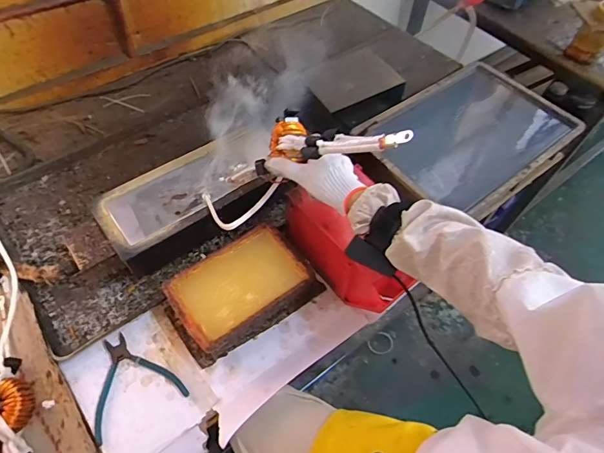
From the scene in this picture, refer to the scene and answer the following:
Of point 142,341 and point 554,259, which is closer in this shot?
point 142,341

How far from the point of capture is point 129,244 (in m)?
0.633

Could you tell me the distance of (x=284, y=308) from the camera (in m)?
0.647

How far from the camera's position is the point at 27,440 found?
1.886ft

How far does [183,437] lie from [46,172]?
1.925 feet

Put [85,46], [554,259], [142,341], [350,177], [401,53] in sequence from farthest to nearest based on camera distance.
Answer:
[554,259]
[401,53]
[85,46]
[142,341]
[350,177]

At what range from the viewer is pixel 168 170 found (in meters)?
0.714

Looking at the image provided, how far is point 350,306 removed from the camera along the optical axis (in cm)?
67.7

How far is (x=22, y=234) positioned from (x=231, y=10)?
2.622 feet

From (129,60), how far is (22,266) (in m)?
0.607

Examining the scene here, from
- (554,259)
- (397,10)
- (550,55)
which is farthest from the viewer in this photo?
(554,259)

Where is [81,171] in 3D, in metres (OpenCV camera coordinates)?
(-0.444, -0.110, 0.820)

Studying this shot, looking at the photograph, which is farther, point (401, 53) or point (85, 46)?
point (401, 53)

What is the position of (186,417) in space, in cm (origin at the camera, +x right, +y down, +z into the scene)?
(-16.2, 26.8, 57.2)

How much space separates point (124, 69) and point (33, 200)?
16.86 inches

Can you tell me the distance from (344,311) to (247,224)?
240mm

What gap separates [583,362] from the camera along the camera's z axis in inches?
11.31

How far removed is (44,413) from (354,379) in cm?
104.9

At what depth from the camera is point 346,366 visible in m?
1.458

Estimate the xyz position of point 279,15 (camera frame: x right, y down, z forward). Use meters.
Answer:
(-0.070, -0.643, 1.241)

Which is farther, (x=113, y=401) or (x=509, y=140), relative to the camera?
(x=509, y=140)

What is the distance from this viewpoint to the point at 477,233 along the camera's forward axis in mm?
415

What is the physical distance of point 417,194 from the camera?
2.522 feet
